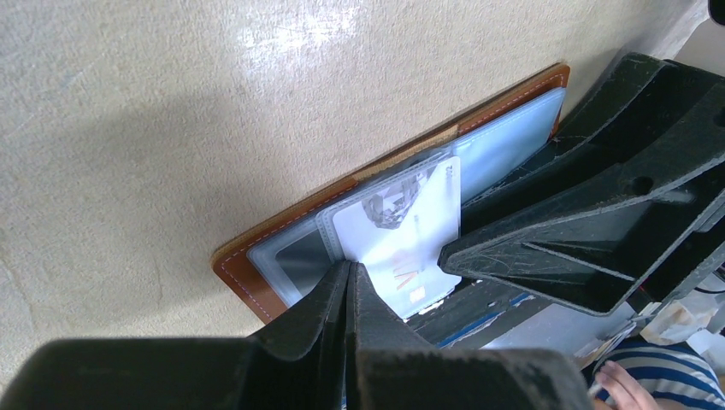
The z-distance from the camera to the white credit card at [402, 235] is 15.4 cm.
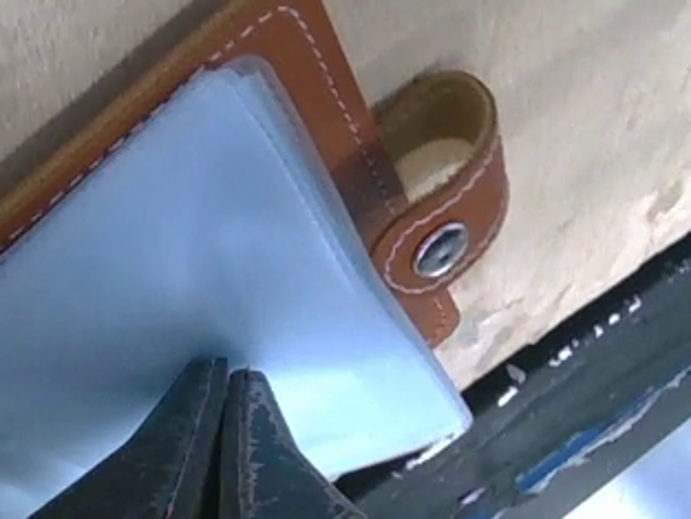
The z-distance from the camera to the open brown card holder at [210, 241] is 12.9 cm.
